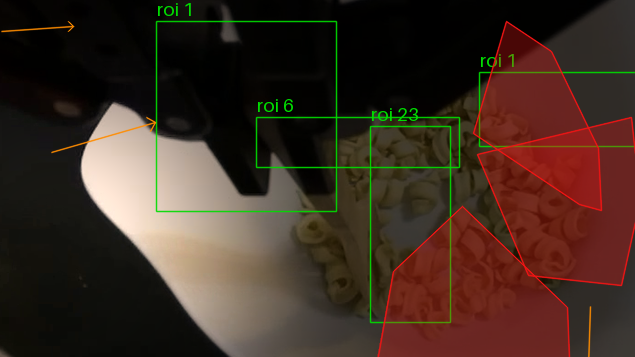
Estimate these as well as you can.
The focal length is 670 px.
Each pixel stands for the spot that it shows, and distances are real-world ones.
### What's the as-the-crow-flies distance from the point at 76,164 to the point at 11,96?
About 15.0 in.

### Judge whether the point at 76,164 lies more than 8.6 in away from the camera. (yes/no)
Yes.

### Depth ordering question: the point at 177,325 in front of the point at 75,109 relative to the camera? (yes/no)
No.

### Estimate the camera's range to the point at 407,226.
About 16.5 in.

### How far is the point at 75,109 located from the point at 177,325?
About 13.4 in.

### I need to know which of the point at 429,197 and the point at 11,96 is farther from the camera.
The point at 429,197.

